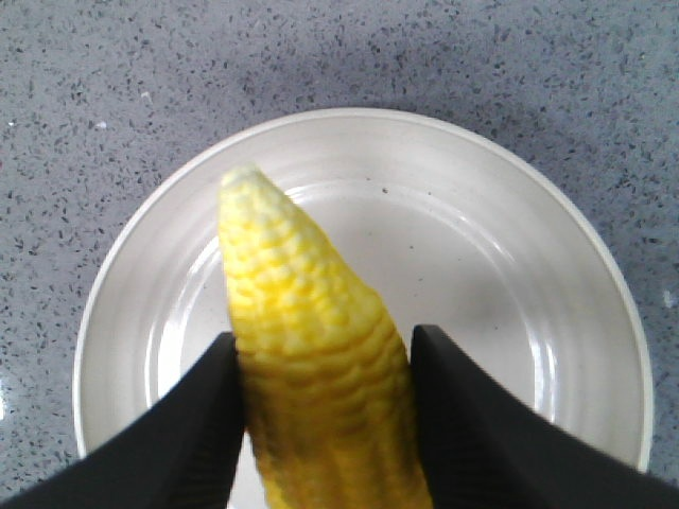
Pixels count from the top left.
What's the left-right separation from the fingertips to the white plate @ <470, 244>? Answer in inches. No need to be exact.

Roughly 2 inches right.

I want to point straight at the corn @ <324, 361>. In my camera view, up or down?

That's a move up.

